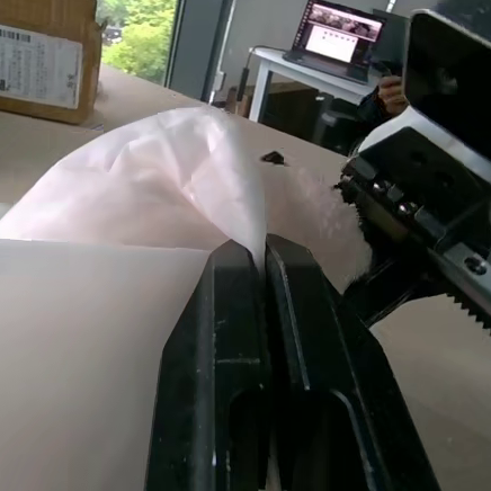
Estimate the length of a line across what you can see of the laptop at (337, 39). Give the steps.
Physical span ≈ 17.4 cm
Endpoints: (298, 28), (371, 50)
Apparent span = √((371 - 298)² + (50 - 28)²) = 76 px
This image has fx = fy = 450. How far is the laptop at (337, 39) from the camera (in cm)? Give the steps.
Depth = focal length · physical span / apparent span = 450 · 17.4 / 76 = 103.0 cm
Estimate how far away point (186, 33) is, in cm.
101.9
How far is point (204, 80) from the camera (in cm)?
107.5
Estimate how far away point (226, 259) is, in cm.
8.0
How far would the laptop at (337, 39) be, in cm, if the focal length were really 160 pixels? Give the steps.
Depth = focal length · physical span / apparent span = 160 · 17.4 / 76 = 36.6 cm
